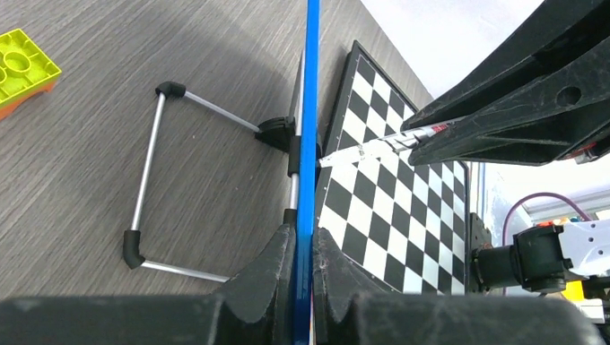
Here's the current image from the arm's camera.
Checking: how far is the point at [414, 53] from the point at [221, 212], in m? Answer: about 0.530 m
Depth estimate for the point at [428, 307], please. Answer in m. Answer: about 0.033 m
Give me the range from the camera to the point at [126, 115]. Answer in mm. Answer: about 294 mm
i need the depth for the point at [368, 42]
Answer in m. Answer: about 0.613 m
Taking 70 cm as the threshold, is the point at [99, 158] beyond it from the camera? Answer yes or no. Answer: no
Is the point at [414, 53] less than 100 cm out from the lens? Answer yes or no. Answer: yes
